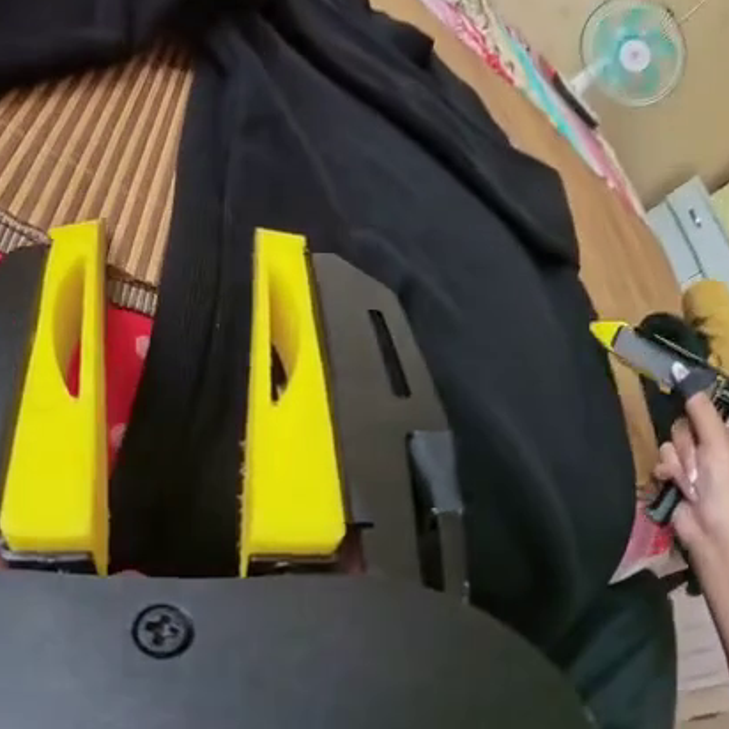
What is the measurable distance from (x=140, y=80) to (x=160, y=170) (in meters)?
0.093

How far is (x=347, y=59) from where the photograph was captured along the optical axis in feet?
1.577

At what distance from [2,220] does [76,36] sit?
170 millimetres

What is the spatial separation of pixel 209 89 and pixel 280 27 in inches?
7.05

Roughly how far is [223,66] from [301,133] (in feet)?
0.313

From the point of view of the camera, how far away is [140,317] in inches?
9.99

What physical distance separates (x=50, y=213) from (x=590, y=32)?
2653 mm

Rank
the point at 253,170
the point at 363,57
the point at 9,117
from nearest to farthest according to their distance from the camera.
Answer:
the point at 9,117 → the point at 253,170 → the point at 363,57

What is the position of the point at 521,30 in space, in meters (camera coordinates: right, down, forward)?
(0.950, -1.634, 2.256)

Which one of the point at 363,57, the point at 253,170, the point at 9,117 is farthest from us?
the point at 363,57

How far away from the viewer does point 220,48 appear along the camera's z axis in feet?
1.198

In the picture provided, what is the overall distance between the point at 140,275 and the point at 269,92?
0.210 metres

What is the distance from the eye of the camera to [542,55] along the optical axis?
2.379 metres

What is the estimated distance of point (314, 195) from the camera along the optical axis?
0.370 meters

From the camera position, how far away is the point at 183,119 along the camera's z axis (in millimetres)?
325

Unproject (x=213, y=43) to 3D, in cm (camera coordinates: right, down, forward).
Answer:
(-12.0, -28.2, 36.5)

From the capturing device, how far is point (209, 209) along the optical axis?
0.303 meters

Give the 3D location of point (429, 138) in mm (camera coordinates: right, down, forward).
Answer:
(83, -243, 529)

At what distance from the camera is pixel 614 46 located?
199.6cm

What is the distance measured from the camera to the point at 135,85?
0.304 meters

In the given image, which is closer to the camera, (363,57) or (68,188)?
(68,188)
